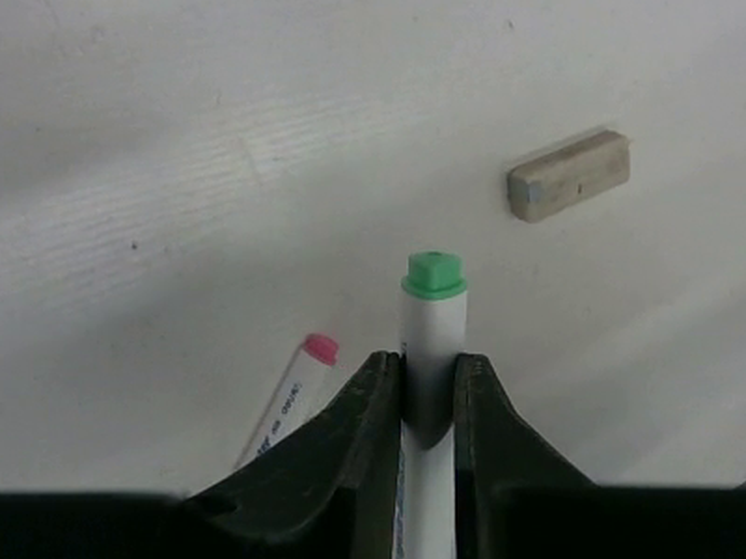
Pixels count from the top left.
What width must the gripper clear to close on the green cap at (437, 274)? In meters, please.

0.010 metres

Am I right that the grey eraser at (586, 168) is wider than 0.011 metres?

yes

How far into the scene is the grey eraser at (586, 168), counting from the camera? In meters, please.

0.286 metres

